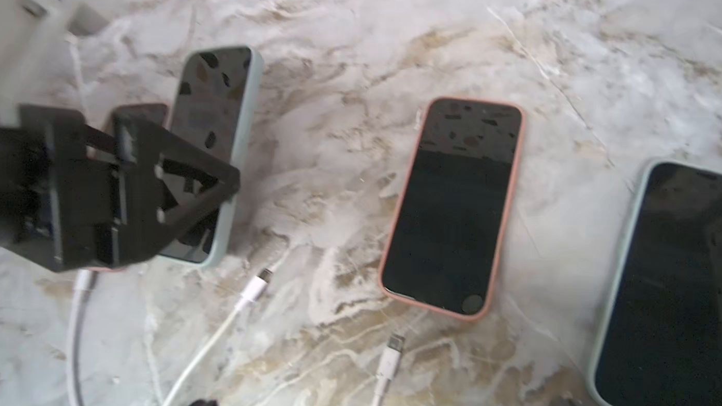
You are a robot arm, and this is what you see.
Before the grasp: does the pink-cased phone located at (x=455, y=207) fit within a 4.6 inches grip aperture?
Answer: yes
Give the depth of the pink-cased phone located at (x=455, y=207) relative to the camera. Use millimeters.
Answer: Maybe 239 millimeters.
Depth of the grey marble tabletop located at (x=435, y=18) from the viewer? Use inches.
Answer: Depth: 12.2 inches.
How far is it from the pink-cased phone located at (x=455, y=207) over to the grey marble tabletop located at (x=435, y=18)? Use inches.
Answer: approx 6.9 inches
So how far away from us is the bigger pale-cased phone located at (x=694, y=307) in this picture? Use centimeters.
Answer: About 19.1 centimeters from the camera.
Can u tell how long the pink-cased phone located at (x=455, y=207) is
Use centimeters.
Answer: Maybe 14.7 centimeters.
